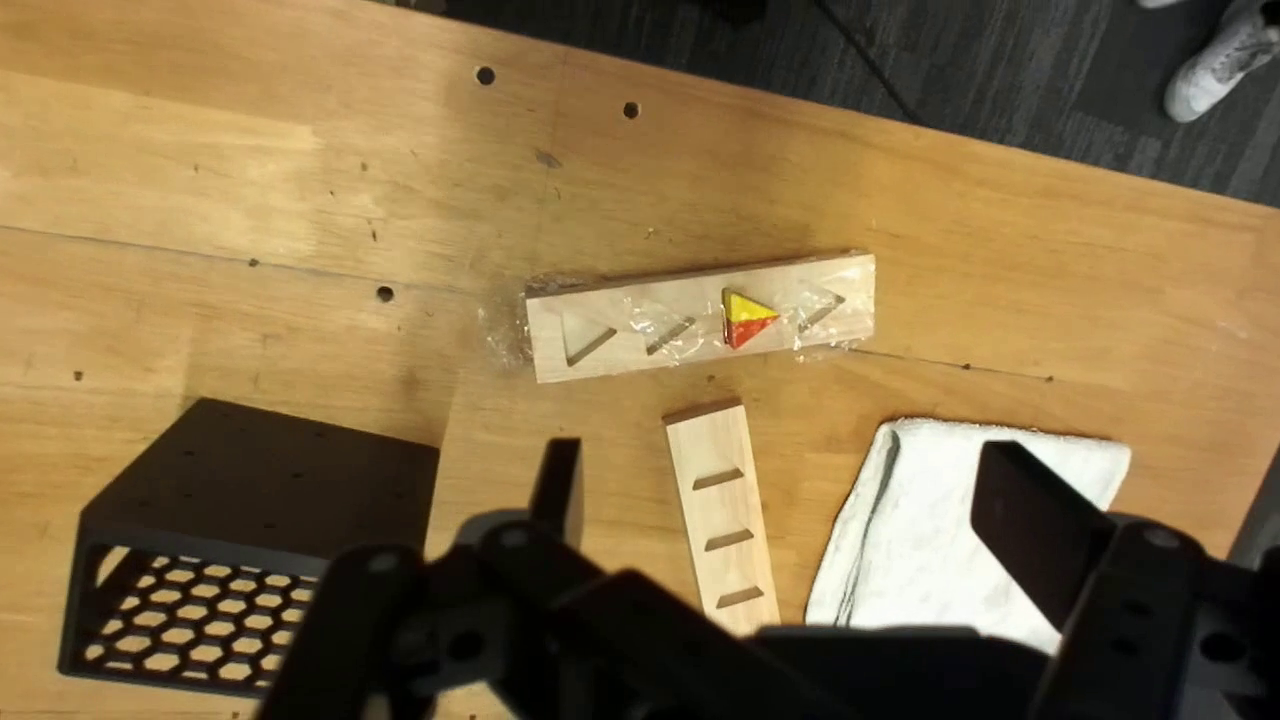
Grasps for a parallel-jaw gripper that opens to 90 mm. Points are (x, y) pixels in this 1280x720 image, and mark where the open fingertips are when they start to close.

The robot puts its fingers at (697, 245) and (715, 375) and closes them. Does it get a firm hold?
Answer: Yes

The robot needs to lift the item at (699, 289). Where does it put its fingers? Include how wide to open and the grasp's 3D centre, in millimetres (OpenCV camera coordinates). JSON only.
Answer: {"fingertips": [[700, 251], [703, 371]], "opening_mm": 76, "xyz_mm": [36, -31, 449]}

